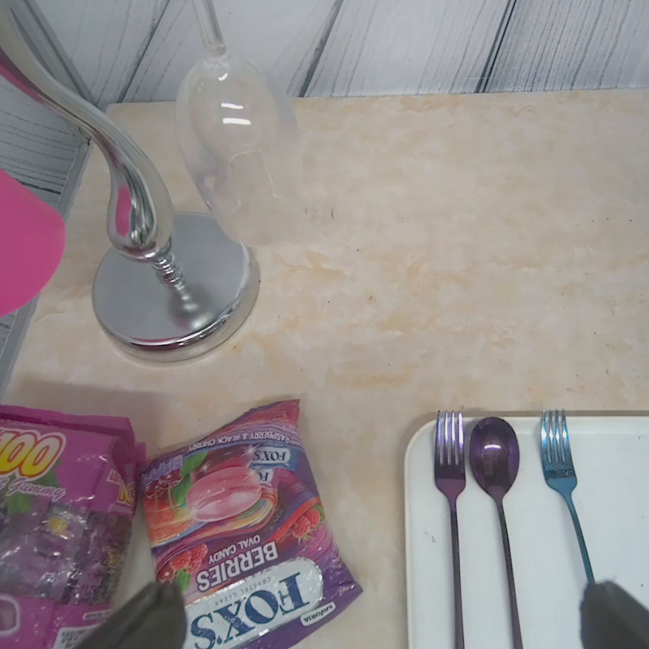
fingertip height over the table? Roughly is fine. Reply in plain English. To bring its tips level with the table, the hand must descend 22 cm.
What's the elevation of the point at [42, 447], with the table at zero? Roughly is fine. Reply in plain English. Measured up from the table, the point at [42, 447] is at 6 cm.
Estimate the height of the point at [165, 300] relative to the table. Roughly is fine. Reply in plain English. Measured up from the table, the point at [165, 300] is at 2 cm.
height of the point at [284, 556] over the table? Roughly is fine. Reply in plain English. Relative to the table, the height of the point at [284, 556] is 3 cm.
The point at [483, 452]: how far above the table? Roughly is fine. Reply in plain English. Measured up from the table, the point at [483, 452] is at 2 cm.
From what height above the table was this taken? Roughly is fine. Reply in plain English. The camera is 33 cm above the table.
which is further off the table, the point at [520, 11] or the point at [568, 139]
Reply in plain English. Of the point at [520, 11] and the point at [568, 139], the point at [520, 11] is higher.
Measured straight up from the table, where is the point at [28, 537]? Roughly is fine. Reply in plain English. Measured up from the table, the point at [28, 537] is at 6 cm.
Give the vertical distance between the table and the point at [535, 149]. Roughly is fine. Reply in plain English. Relative to the table, the height of the point at [535, 149] is 0 cm.
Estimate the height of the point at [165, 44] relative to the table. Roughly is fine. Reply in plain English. Measured up from the table, the point at [165, 44] is at 5 cm.
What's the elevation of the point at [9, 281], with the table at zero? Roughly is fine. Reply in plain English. Relative to the table, the height of the point at [9, 281] is 13 cm.
